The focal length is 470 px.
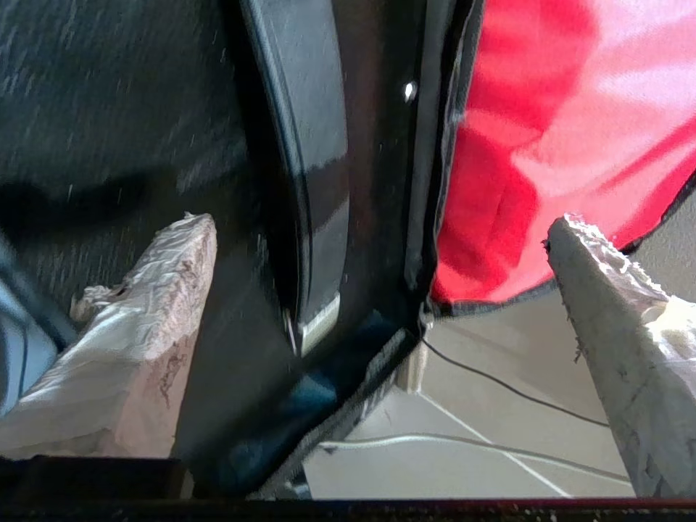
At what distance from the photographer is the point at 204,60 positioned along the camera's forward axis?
0.125m

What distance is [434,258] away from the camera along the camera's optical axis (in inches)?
10.53

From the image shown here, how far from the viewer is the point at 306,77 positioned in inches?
5.63

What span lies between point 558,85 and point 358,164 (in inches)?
3.80

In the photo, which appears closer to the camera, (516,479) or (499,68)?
(499,68)

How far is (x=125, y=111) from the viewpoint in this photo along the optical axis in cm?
11.6

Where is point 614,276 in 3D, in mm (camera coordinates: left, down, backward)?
(-54, 3, -94)

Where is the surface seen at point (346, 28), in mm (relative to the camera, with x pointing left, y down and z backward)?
(1, -79, -158)

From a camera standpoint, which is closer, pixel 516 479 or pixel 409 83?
pixel 409 83

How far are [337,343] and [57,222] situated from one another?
7.22 inches

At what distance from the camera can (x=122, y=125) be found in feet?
0.385

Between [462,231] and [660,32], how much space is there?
0.430 ft

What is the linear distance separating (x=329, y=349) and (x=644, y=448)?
0.205 metres

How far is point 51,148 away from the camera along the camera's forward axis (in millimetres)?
107

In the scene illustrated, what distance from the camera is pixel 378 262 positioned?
265 millimetres

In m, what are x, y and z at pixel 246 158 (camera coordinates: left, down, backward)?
(0.034, -0.034, -0.155)

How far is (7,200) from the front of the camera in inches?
4.17

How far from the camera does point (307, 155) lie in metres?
0.161

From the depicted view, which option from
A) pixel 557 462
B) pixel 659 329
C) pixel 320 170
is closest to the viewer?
pixel 659 329

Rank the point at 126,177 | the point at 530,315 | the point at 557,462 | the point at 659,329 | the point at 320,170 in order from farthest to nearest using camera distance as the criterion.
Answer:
1. the point at 557,462
2. the point at 530,315
3. the point at 320,170
4. the point at 126,177
5. the point at 659,329

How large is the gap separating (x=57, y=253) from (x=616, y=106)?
240mm

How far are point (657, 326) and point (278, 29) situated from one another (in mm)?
114
